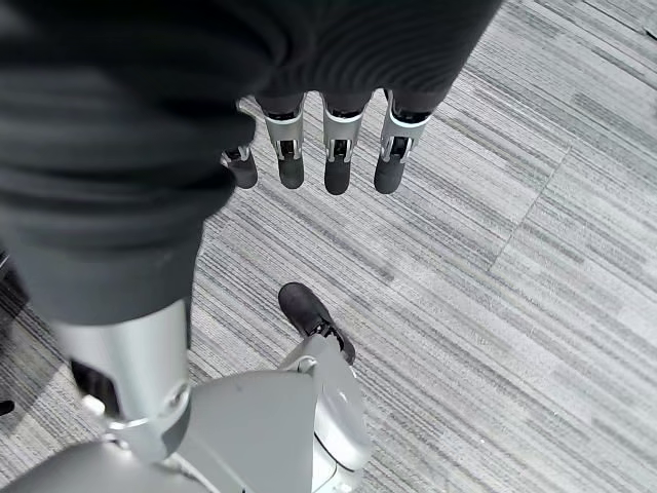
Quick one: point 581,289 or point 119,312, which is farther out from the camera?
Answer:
Point 581,289
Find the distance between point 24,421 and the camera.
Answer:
0.587m
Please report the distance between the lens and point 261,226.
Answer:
0.622m
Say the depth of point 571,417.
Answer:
0.549m
